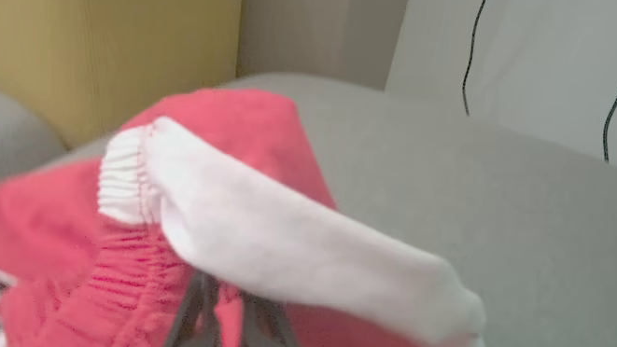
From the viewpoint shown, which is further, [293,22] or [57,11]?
[293,22]

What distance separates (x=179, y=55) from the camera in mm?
572

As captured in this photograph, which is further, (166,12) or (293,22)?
(293,22)

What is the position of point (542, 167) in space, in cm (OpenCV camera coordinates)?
(21.0, -0.4, 46.2)

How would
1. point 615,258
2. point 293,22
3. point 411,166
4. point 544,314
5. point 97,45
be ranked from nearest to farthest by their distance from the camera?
point 544,314, point 615,258, point 411,166, point 97,45, point 293,22

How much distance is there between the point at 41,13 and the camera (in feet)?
1.629

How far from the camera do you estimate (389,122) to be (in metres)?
0.504

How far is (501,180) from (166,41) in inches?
15.40

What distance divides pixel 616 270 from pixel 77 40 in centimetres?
53.6

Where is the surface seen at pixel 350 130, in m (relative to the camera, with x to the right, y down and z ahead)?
(0.039, -0.042, 0.472)

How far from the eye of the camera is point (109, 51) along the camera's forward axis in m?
0.500

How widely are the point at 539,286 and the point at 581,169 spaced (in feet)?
0.674

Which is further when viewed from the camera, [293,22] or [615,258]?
[293,22]

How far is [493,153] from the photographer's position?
47.4 cm

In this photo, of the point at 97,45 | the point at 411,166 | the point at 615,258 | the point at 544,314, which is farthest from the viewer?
the point at 97,45

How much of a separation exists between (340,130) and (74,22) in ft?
1.027

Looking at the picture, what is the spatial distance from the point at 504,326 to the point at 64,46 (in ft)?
1.663

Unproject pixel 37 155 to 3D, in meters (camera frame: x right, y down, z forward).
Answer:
(-0.309, -0.023, 0.484)

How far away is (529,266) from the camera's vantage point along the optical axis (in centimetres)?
33.1

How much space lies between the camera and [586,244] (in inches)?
14.45

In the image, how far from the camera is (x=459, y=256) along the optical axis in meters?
0.324

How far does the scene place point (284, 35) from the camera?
703 millimetres

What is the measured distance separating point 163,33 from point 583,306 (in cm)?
48.0
